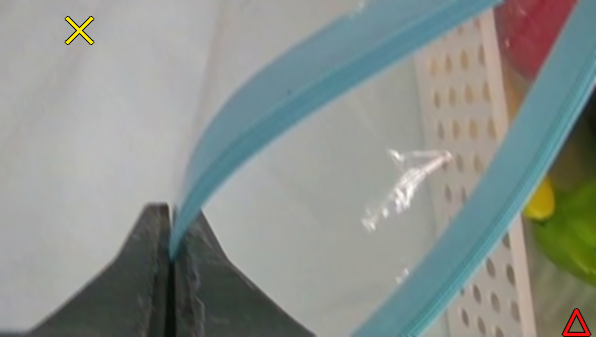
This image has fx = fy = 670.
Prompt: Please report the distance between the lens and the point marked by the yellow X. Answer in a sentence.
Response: It's about 30.4 cm away.

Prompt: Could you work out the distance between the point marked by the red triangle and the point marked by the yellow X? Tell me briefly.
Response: ~29.2 cm

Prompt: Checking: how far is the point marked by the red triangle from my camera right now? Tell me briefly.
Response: Approximately 37.5 cm.

